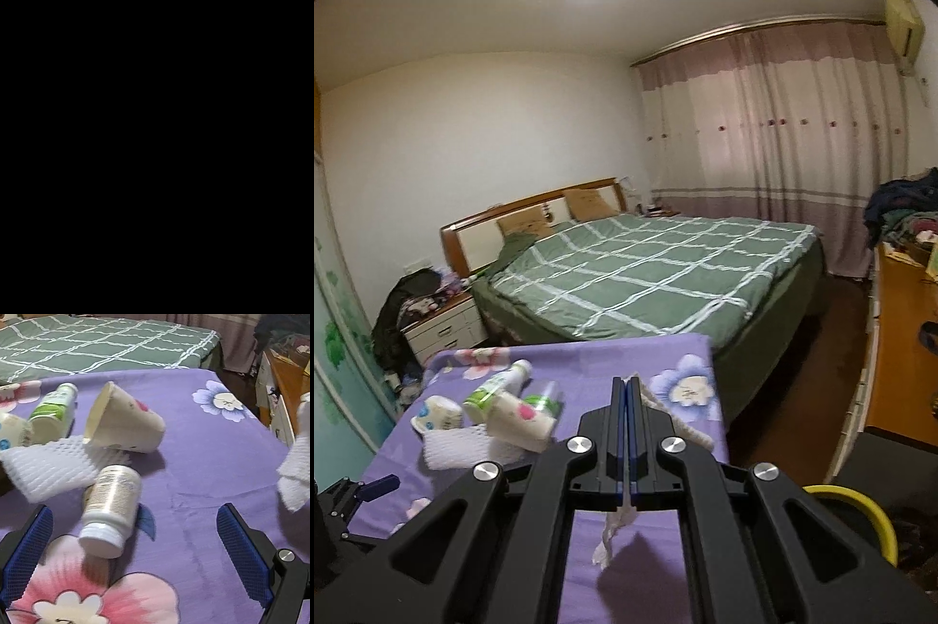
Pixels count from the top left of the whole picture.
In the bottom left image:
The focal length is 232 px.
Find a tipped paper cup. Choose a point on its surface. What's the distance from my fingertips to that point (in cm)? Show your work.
Where the fingertips would meet: at (131, 508), depth ≈ 13.1 cm
Tipped paper cup: at (123, 421), depth ≈ 26.0 cm
Forward = object depth - fingertip depth = 26.0 - 13.1 = 12.9 cm
Right of the fingertips ≈ -0.9 cm
Down from the fingertips ≈ -6.4 cm
Distance = √(forward² + right² + down²) = √(12.9² + (-0.9)² + (-6.4)²) = 14.4 cm
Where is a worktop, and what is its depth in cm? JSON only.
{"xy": [209, 485], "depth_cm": 27.1}
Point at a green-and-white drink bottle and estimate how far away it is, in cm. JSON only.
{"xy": [51, 407], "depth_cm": 30.1}
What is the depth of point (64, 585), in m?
0.17
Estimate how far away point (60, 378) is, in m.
0.45
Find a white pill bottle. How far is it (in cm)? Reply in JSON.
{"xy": [111, 504], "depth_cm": 19.5}
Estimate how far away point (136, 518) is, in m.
0.23
